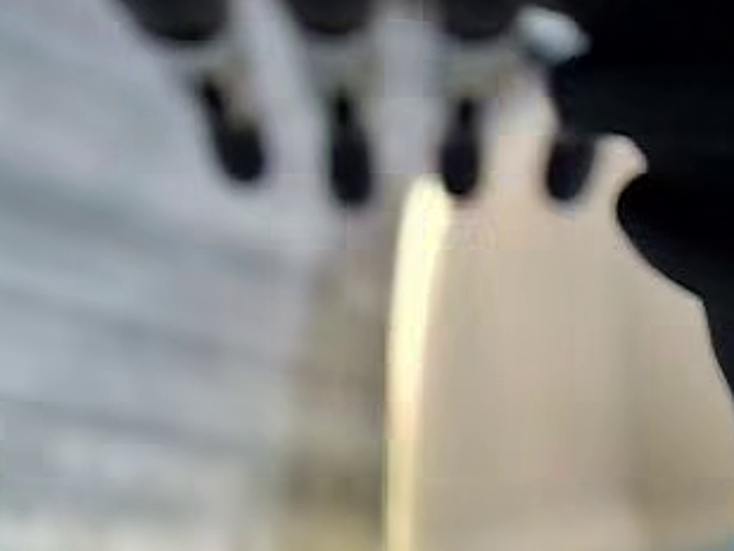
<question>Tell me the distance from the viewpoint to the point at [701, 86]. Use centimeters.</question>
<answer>5.9</answer>
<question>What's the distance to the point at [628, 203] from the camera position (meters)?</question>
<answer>0.075</answer>
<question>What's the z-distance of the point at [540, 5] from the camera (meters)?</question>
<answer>0.072</answer>
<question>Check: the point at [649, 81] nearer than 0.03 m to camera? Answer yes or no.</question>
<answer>no</answer>
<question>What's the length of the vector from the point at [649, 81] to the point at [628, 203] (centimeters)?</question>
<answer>1.6</answer>
